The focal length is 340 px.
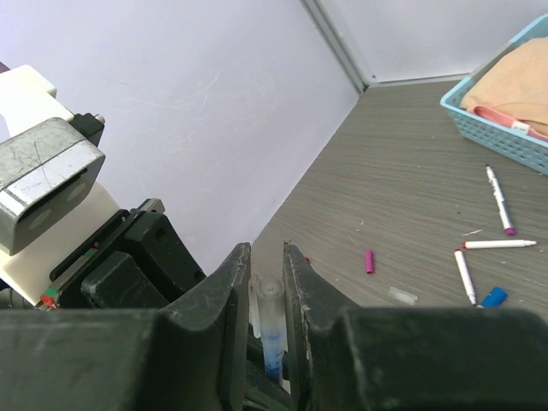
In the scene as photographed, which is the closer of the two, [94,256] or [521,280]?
[94,256]

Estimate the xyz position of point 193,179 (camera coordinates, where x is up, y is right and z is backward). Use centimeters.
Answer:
(6.7, -16.8, -74.8)

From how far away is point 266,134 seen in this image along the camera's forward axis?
2.695ft

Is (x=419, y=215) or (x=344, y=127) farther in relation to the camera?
(x=344, y=127)

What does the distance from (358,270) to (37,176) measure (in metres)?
0.507

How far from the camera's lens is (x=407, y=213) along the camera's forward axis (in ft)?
1.818

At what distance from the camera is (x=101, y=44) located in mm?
599

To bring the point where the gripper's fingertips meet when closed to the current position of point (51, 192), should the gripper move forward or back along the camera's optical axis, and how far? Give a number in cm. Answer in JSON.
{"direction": "back", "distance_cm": 3.7}

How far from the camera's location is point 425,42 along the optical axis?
70.2 centimetres

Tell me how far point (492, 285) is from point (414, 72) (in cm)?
56.3

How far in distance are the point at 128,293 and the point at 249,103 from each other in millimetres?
693

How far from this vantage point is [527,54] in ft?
1.588

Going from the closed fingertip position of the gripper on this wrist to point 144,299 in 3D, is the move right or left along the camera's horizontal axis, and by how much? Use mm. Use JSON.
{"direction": "left", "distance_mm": 55}

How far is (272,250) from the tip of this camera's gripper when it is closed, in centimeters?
57.1

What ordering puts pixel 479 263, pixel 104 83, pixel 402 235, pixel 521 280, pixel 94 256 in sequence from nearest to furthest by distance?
pixel 94 256 < pixel 521 280 < pixel 479 263 < pixel 402 235 < pixel 104 83

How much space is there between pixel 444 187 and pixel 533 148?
0.130m

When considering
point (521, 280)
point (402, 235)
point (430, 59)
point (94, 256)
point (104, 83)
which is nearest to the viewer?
point (94, 256)

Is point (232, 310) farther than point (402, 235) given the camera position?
No

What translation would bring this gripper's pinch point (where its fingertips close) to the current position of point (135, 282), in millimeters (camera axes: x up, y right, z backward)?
(-15, -58, -1)

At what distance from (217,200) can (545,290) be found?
610 millimetres

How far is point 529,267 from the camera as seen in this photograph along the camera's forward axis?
0.400 m

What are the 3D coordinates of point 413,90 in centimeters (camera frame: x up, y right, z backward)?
(25.9, 31.4, -72.7)

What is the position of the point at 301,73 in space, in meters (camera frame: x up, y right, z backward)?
(0.339, 0.081, -0.835)

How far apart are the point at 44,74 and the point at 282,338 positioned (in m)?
0.640

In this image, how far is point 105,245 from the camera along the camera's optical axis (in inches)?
6.07

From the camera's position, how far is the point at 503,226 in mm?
446

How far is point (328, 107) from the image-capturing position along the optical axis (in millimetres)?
902
